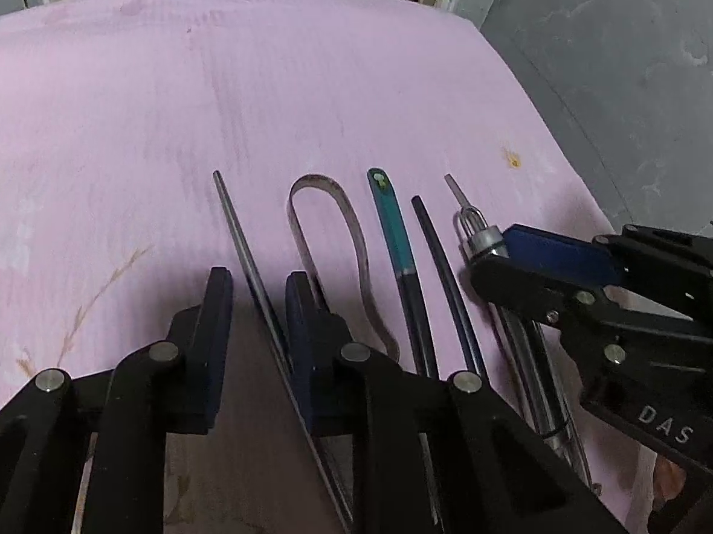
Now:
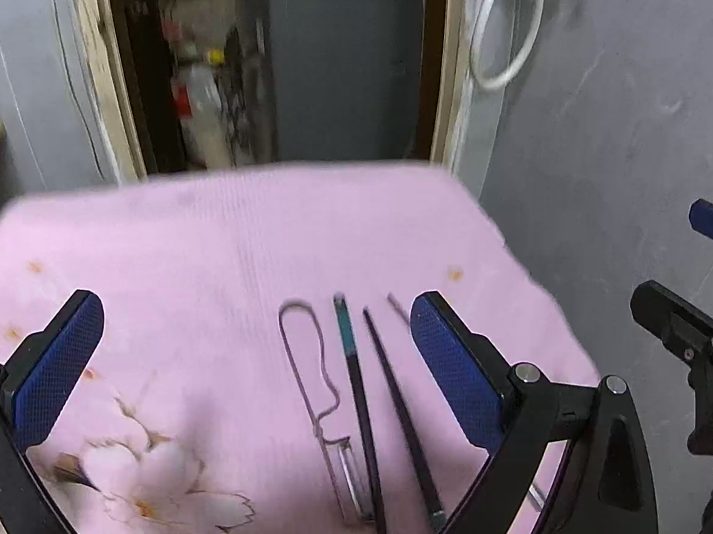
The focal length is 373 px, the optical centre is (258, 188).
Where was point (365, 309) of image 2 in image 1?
[415, 198]
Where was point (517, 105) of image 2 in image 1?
out of view
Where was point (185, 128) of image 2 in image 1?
out of view
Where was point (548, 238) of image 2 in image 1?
hidden
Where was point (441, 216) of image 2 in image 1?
[485, 80]
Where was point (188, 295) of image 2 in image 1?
[131, 159]
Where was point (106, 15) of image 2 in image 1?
out of view
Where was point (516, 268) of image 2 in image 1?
[571, 169]
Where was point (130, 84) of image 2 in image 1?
out of view
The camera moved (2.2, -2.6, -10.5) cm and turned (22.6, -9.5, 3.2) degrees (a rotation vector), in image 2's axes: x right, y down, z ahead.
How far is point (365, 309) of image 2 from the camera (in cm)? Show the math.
Same point in image 1: (415, 198)
Lens distortion: too large to triangulate
Estimated depth ≈ 23.1 cm
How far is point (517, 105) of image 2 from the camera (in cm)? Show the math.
Same point in image 1: out of view, so can't triangulate
Estimated depth ≈ 64.6 cm
